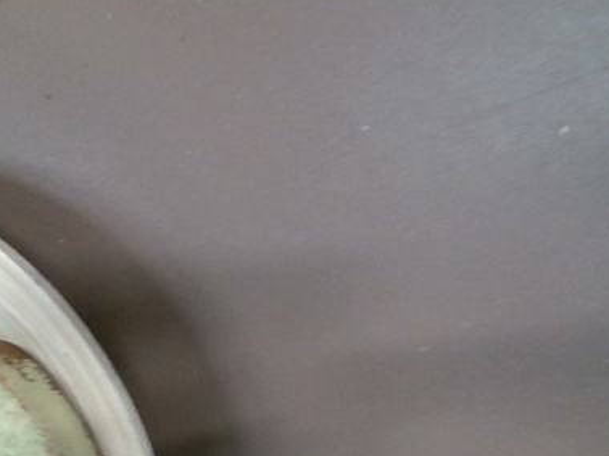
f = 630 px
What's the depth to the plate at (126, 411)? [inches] That's 8.7 in.
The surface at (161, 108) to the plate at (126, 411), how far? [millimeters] About 123 mm.
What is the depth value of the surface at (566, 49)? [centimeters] It's 24.8 cm away.
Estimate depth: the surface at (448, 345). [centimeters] I'd say 25.6 cm.
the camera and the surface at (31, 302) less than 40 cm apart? Yes
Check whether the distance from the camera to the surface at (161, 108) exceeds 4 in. Yes
